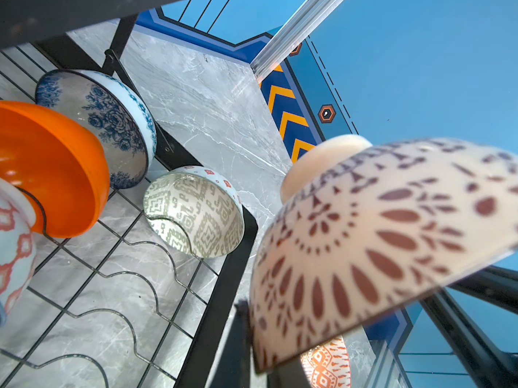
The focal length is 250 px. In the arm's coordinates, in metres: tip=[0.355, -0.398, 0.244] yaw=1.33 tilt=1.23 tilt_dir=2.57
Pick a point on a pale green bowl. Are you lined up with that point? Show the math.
Pale green bowl: pixel (194, 213)
Going straight down, the gripper lands at: (89, 347)
Gap right in the image ≈ 0.069 m
Gap up in the image ≈ 0.143 m
Image right, in the arm's axes = (cos(yaw), sin(yaw)) = (cos(1.33), sin(1.33)) = (0.238, 0.971)
Image up, in the arm's axes = (-sin(yaw), cos(yaw)) = (-0.971, 0.238)
Move = gap right × image right + gap up × image up = 0.069 × (0.238, 0.971) + 0.143 × (-0.971, 0.238) = (-0.122, 0.101) m
Goal = tip + move = (0.355, -0.398) + (-0.122, 0.101) = (0.233, -0.297) m
Length of the move = √((-0.122)² + 0.101²) = 0.158 m
Lined up (within 0.02 m)? 0.158 ≥ 0.02, so no
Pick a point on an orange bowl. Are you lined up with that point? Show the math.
Orange bowl: pixel (31, 171)
Going straight down, the gripper lands at: (89, 347)
Gap right in the image ≈ -0.097 m
Gap up in the image ≈ 0.115 m
Image right, in the arm's axes = (cos(yaw), sin(yaw)) = (cos(1.33), sin(1.33)) = (0.238, 0.971)
Image up, in the arm's axes = (-sin(yaw), cos(yaw)) = (-0.971, 0.238)
Move = gap right × image right + gap up × image up = -0.097 × (0.238, 0.971) + 0.115 × (-0.971, 0.238) = (-0.135, -0.067) m
Goal = tip + move = (0.355, -0.398) + (-0.135, -0.067) = (0.220, -0.465) m
Length of the move = √((-0.135)² + (-0.067)²) = 0.151 m
Lined up (within 0.02 m)? 0.151 ≥ 0.02, so no
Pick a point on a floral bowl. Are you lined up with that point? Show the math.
Floral bowl: pixel (99, 126)
Going straight down, the gripper lands at: (89, 347)
Gap right in the image ≈ -0.068 m, ignoring height (the point only appears right of the landing spot because of the viewpoint)
Gap up in the image ≈ 0.196 m
Image right, in the arm's axes = (cos(yaw), sin(yaw)) = (cos(1.33), sin(1.33)) = (0.238, 0.971)
Image up, in the arm's axes = (-sin(yaw), cos(yaw)) = (-0.971, 0.238)
Move = gap right × image right + gap up × image up = -0.068 × (0.238, 0.971) + 0.196 × (-0.971, 0.238) = (-0.207, -0.019) m
Goal = tip + move = (0.355, -0.398) + (-0.207, -0.019) = (0.148, -0.417) m
Length of the move = √((-0.207)² + (-0.019)²) = 0.208 m
Lined up (within 0.02 m)? 0.208 ≥ 0.02, so no
